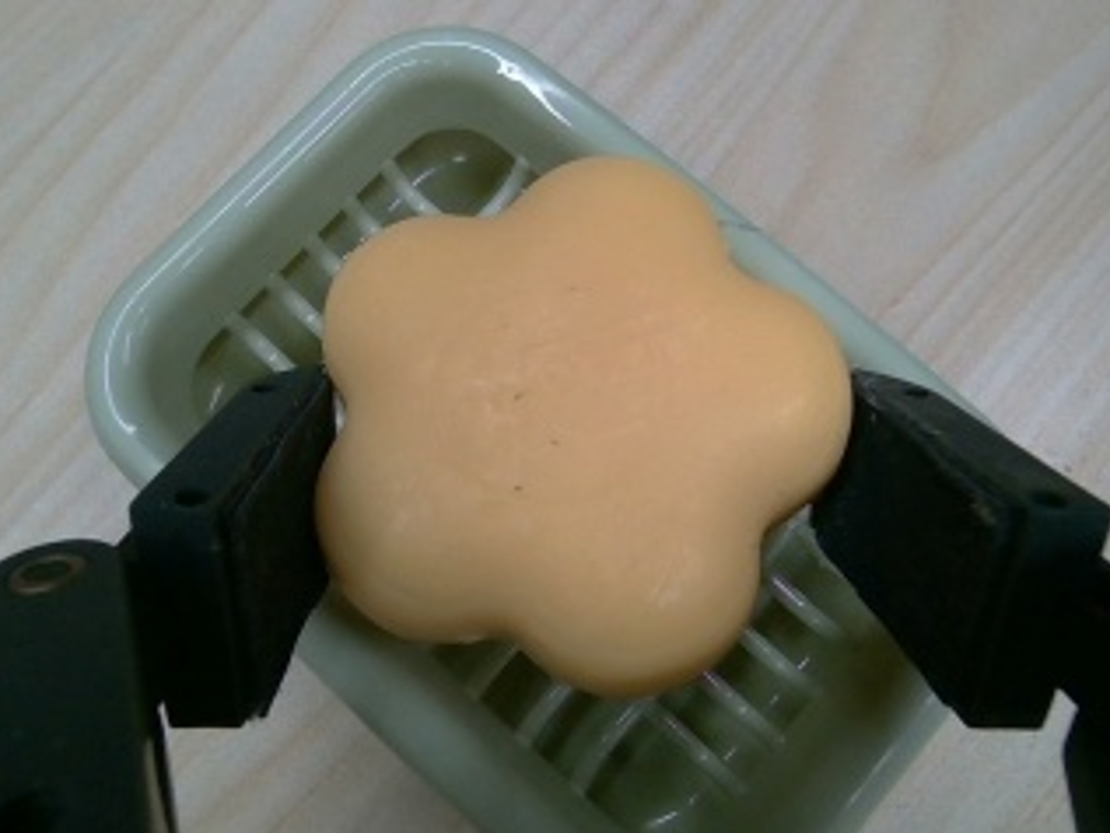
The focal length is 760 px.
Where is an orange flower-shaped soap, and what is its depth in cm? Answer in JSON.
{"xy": [593, 390], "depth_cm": 7.7}
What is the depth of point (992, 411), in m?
0.135
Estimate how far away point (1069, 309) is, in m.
0.138
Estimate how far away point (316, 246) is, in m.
0.123
